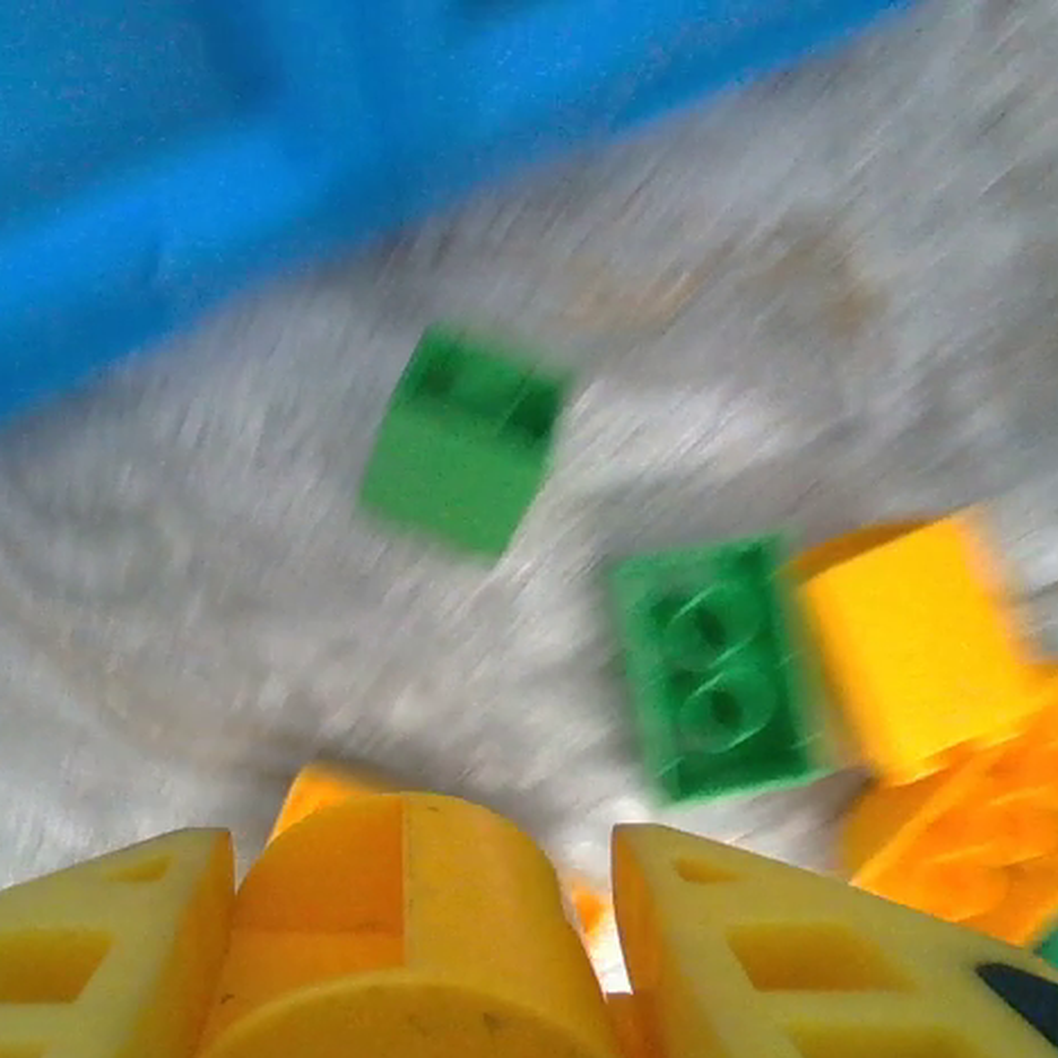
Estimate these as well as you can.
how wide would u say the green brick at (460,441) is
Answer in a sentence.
That'd be about 3.0 centimetres.

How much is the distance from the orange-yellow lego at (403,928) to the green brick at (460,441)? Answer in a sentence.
I get 9.9 centimetres.

